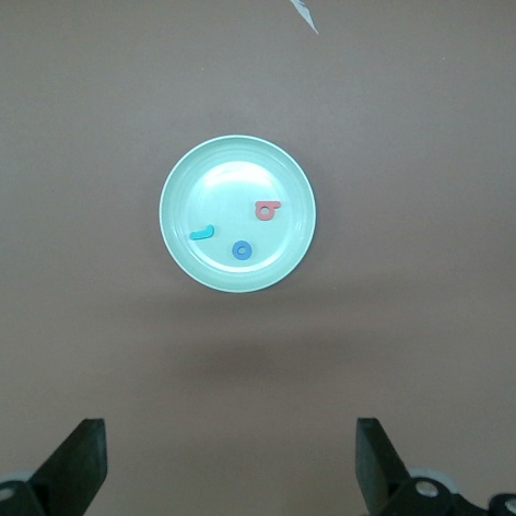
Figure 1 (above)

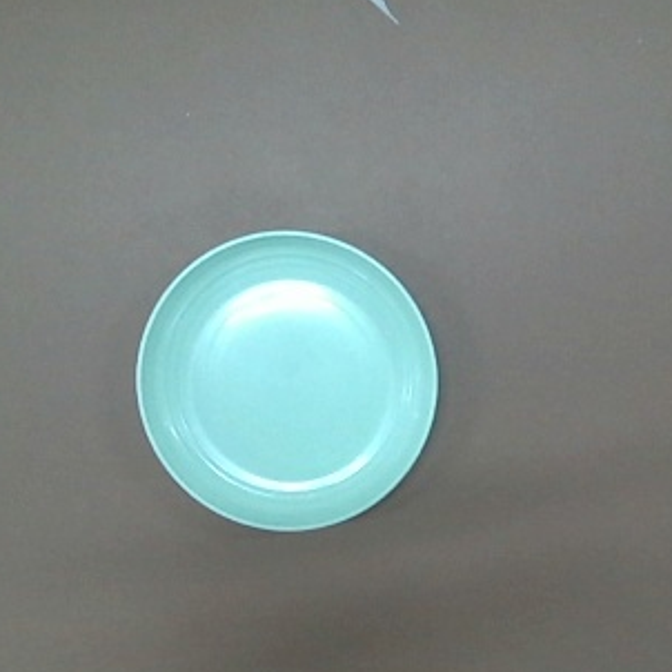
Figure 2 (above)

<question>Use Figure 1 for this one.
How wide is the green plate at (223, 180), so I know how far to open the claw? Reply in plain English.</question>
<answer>The green plate at (223, 180) has a width of 7.8 inches.</answer>
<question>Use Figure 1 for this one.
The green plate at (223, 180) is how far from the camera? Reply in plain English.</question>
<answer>Along the camera's viewing axis, the green plate at (223, 180) is 21.6 inches out.</answer>
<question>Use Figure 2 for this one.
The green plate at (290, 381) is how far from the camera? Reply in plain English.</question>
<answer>As far as I can tell, the green plate at (290, 381) is 23.1 inches from the camera.</answer>
